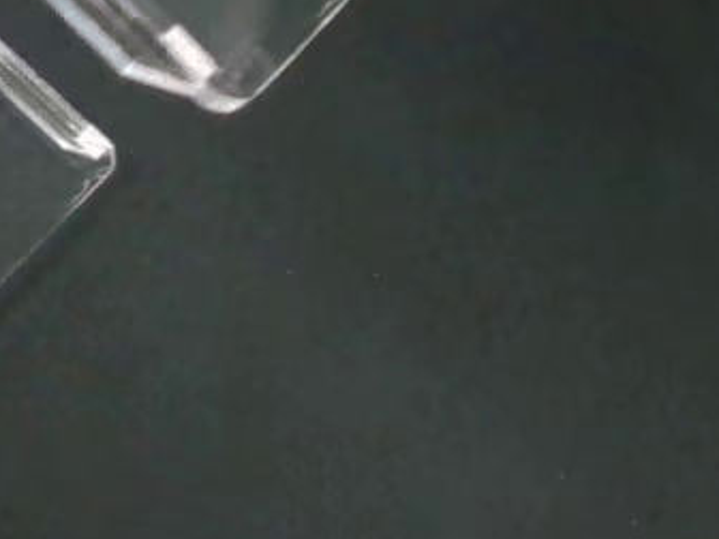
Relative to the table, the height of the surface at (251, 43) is 7.1 inches.
